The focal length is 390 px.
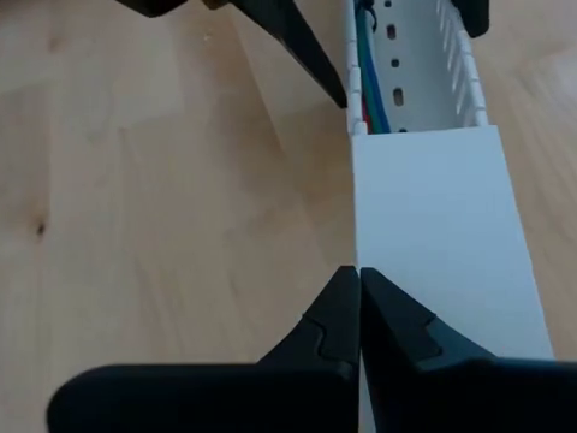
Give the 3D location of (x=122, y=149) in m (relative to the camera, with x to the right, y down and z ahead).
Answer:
(-0.094, -0.038, 0.227)

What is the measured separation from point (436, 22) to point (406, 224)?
111 mm

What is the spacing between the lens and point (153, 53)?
26.0 centimetres

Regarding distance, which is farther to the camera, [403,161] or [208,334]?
[208,334]

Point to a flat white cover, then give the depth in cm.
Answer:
[445, 241], 11.0 cm

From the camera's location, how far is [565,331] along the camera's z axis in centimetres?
13.8

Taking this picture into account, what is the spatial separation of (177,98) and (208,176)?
6.4cm

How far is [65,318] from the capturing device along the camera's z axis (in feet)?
0.610

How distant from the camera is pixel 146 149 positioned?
22.3cm

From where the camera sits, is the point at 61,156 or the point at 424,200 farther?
the point at 61,156

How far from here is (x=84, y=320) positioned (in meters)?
0.184

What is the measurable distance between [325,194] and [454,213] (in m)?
0.080

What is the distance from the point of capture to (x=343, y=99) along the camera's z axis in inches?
6.91

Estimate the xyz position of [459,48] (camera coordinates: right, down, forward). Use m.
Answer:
(0.068, -0.066, 0.149)

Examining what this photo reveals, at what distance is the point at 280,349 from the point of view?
6.3cm

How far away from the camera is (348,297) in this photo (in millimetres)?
82

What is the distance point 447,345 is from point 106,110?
244 mm

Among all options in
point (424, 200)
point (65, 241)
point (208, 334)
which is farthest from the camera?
point (65, 241)
